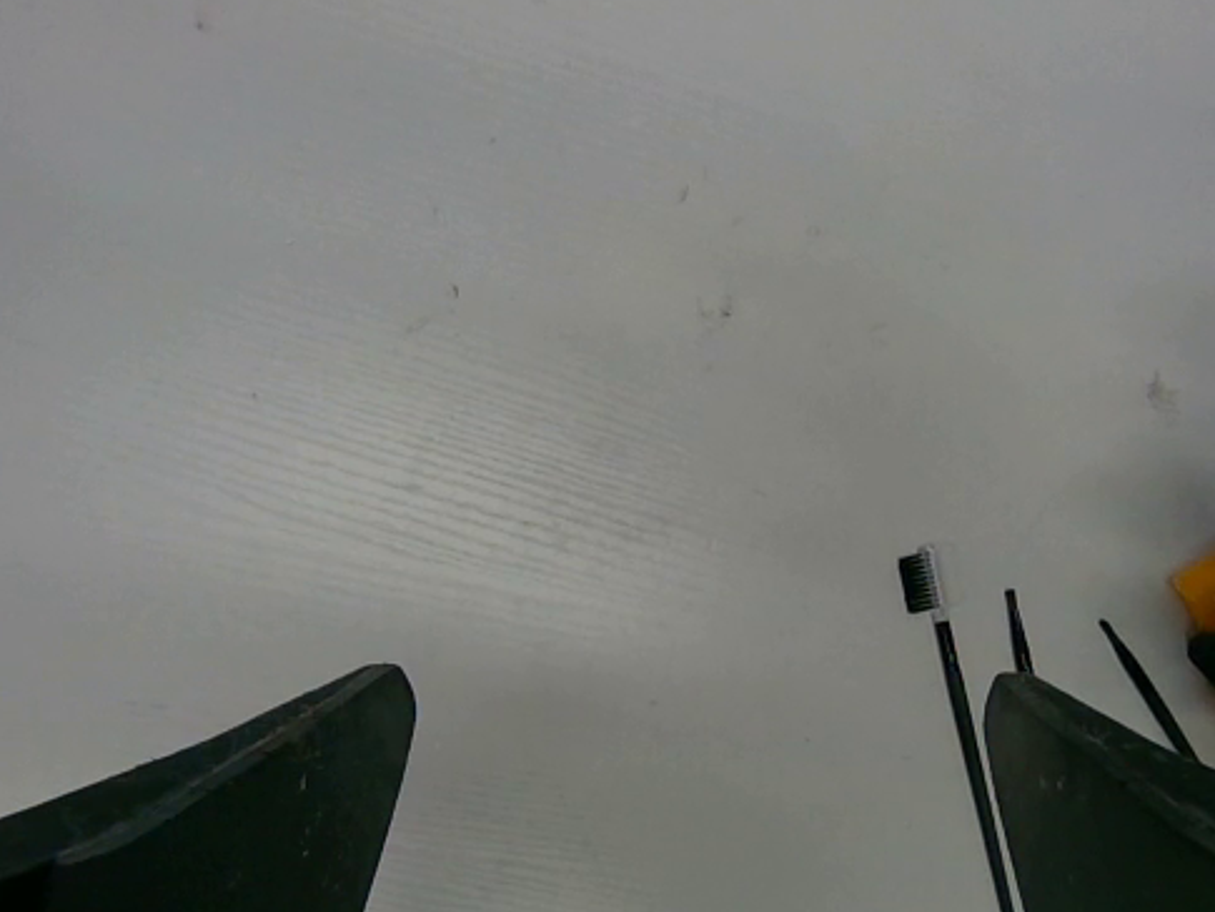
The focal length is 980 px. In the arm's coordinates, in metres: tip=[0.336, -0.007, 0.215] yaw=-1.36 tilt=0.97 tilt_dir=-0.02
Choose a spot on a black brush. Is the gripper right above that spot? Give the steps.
Black brush: at (920, 572)
Where the gripper would land: (540, 652)
Gap right in the image ~ 0.143 m
Gap up in the image ~ 0.030 m
Image right, in the arm's axes = (cos(yaw), sin(yaw)) = (cos(-1.36), sin(-1.36)) = (0.209, -0.978)
Image up, in the arm's axes = (-sin(yaw), cos(yaw)) = (0.978, 0.209)
Move = gap right * image right + gap up * image up = 0.143 * (0.209, -0.978) + 0.030 * (0.978, 0.209) = (0.059, -0.134) m
Target = tip + move = (0.336, -0.007) + (0.059, -0.134) = (0.395, -0.141) m
Distance to move = sqrt(0.059**2 + (-0.134)**2) = 0.146 m
Lined up (within 0.02 m)? 0.146 >= 0.02, so no
